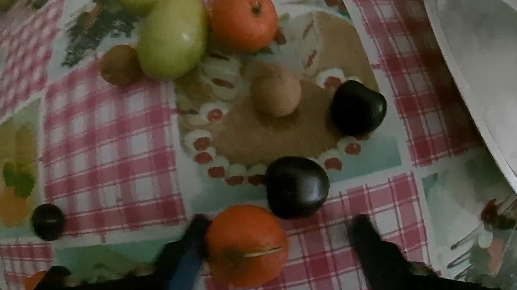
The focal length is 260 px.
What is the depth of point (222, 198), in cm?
12.8
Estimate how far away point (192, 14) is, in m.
0.112
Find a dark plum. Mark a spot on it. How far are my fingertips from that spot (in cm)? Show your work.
Where the fingertips would meet: pixel (280, 223), depth ≈ 12.9 cm
Dark plum: pixel (297, 187), depth ≈ 10.7 cm
Ahead = object depth - fingertip depth = 10.7 - 12.9 = -2.2 cm
Right of the fingertips ≈ 0.7 cm
Down from the fingertips ≈ -2.2 cm
Straight-line distance = √(ahead² + right² + down²) = √((-2.2)² + 0.7² + (-2.2)²) = 3.2 cm
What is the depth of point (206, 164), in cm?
13.1
